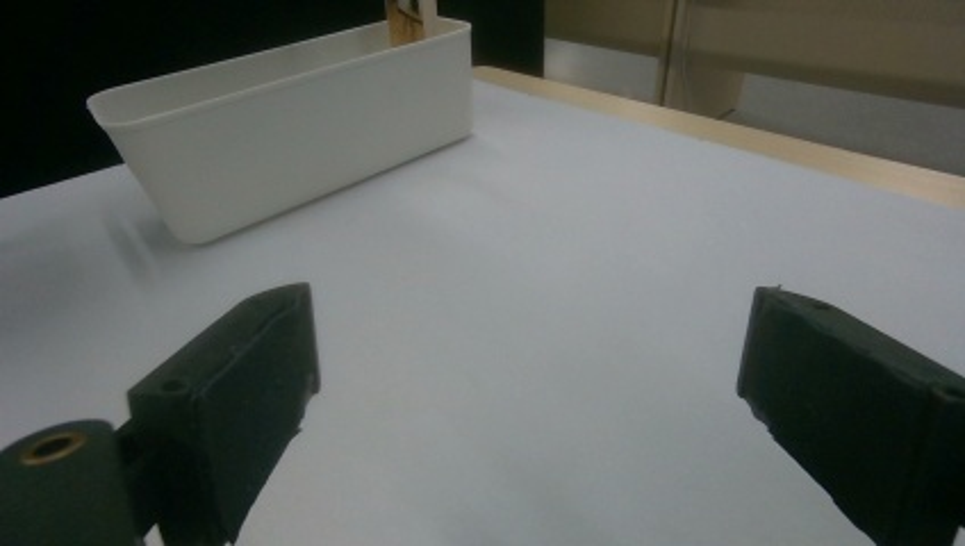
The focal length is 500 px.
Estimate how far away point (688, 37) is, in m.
1.619
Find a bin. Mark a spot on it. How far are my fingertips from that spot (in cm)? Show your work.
Where the fingertips would meet: at (520, 301), depth ≈ 11.2 cm
Bin: at (297, 126), depth ≈ 34.9 cm
Forward = object depth - fingertip depth = 34.9 - 11.2 = 23.7 cm
Right of the fingertips ≈ -13.9 cm
Down from the fingertips ≈ -11.0 cm
Straight-line distance = sqrt(forward^2 + right^2 + down^2) = sqrt(23.7^2 + (-13.9)^2 + (-11.0)^2) = 29.6 cm
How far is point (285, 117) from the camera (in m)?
0.341
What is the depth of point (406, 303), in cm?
28.6
